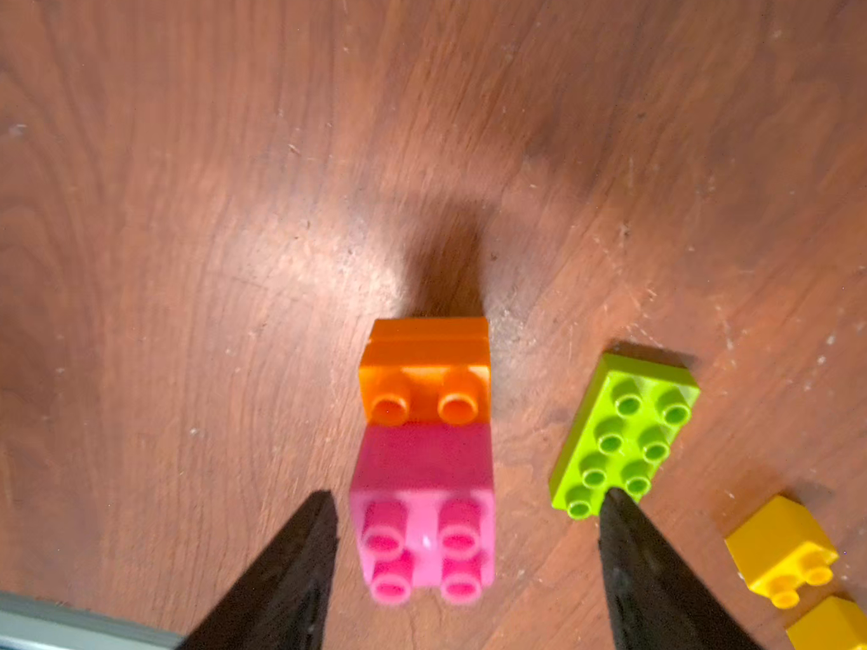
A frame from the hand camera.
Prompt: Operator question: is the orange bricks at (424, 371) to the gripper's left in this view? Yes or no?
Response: Yes

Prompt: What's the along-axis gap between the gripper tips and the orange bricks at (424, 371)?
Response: ~1.9cm

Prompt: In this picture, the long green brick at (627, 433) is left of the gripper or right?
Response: Right

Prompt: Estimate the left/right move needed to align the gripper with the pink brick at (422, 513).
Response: Left by 1.1cm

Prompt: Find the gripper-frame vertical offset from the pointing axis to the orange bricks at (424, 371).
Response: Up by 2.3cm

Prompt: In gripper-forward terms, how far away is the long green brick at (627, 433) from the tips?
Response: ~4.6cm

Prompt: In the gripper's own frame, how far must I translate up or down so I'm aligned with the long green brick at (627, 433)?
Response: Down by 2.3cm

